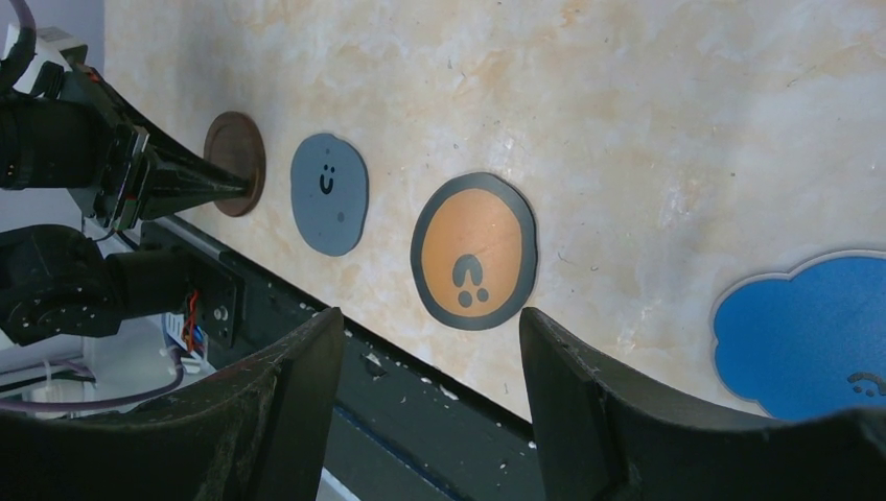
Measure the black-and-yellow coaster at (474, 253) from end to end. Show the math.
Real size ~ 8.9 cm
Opposite edges: (473, 173), (473, 330)
Apparent size = 330 - 173 = 157 px
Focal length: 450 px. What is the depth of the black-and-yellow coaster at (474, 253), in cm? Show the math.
Depth = focal length * real size / apparent size = 450 * 8.9 / 157 = 25.5 cm
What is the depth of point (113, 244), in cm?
54.0
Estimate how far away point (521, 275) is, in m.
0.240
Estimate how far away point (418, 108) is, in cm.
27.1
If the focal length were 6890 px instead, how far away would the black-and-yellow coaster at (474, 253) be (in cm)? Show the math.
Depth = focal length * real size / apparent size = 6890 * 8.9 / 157 = 390.6 cm
